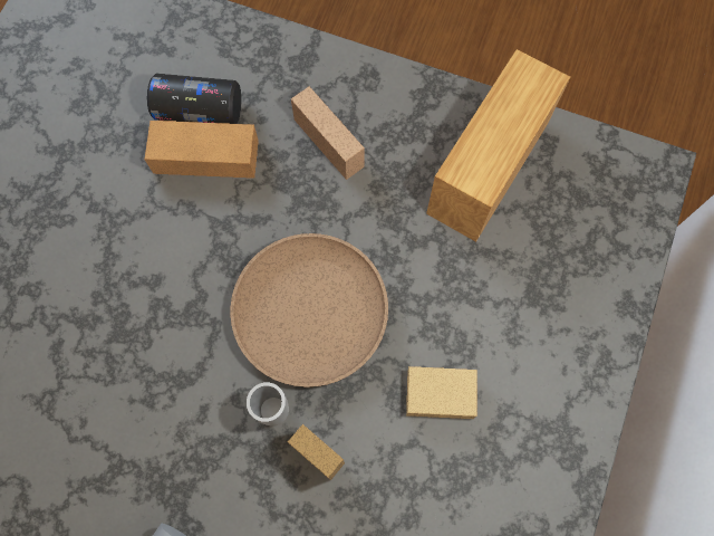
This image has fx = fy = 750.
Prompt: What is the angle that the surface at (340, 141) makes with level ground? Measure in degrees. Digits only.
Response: 0

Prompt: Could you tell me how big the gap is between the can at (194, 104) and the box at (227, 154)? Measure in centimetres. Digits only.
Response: 0.7

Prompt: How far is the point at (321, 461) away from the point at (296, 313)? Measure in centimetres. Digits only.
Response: 22.1

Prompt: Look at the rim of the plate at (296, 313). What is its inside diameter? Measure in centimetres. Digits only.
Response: 20.0

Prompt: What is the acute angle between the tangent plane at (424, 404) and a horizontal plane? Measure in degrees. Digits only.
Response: 0

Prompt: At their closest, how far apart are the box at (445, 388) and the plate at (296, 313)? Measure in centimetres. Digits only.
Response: 4.7

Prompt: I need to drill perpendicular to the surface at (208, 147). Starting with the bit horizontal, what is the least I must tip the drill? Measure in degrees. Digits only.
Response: 90

